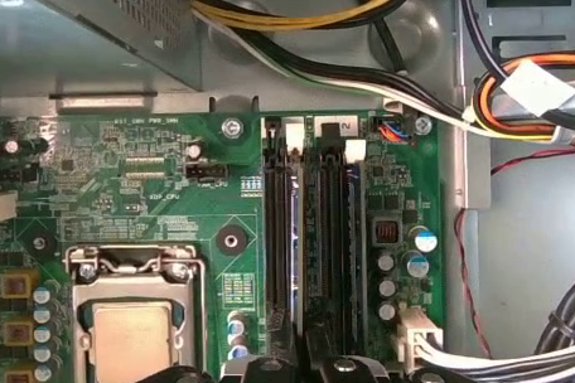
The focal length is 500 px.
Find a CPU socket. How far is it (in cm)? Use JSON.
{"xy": [133, 338], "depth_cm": 18.7}
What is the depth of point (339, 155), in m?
0.178
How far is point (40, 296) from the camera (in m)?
0.185
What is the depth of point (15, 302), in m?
0.192
